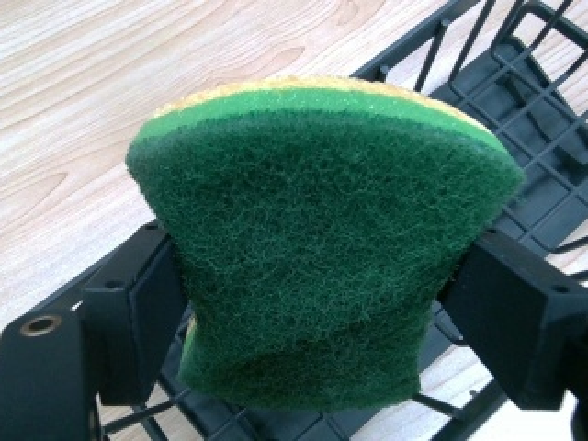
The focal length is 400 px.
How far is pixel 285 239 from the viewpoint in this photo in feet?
0.253

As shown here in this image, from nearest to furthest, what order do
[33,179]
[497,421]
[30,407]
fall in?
[30,407], [497,421], [33,179]

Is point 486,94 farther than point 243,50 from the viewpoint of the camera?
No

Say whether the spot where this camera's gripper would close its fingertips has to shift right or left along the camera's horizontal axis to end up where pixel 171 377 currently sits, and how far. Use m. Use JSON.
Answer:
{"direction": "left", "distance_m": 0.060}

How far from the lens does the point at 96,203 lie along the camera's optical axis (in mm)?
221

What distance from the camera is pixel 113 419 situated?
0.185 metres

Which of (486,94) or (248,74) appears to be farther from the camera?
(248,74)

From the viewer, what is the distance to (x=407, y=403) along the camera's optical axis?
0.612ft

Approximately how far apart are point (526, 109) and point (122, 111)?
0.219 meters

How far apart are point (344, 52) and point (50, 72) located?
18.9cm

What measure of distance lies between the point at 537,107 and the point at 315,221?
0.174 meters

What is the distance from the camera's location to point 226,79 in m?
0.245

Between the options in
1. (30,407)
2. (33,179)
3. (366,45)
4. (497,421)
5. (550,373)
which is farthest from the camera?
(366,45)

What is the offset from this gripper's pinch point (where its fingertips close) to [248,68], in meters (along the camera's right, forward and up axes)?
(-0.033, 0.133, 0.102)

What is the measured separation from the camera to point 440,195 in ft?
0.240

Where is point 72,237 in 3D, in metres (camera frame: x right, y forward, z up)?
(-0.123, 0.214, -0.010)

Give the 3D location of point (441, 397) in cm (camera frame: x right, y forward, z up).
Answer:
(6.8, 18.7, -8.2)

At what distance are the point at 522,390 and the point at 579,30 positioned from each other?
0.170 metres

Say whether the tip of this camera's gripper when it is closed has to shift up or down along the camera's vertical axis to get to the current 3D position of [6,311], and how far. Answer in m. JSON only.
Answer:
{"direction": "down", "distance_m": 0.040}

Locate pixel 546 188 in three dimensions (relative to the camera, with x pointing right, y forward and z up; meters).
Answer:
(0.122, 0.197, 0.016)

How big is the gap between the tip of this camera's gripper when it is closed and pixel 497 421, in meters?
0.141

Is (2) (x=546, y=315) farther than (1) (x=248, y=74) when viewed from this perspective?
No

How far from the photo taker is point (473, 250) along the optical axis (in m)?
0.084

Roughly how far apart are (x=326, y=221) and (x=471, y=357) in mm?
155

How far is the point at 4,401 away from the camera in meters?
0.049

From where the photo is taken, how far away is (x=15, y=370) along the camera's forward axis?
0.176 ft

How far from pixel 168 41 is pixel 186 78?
33 mm
